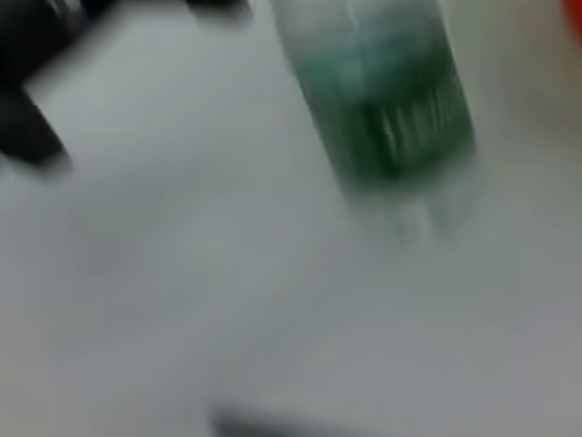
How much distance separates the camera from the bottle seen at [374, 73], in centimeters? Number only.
38.5
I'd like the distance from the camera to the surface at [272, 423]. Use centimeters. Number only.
37.9
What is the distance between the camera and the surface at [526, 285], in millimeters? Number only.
391
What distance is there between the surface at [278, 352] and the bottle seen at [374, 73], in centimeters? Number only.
10.8
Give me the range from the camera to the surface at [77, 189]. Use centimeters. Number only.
53.7
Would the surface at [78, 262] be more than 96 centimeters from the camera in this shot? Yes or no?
no
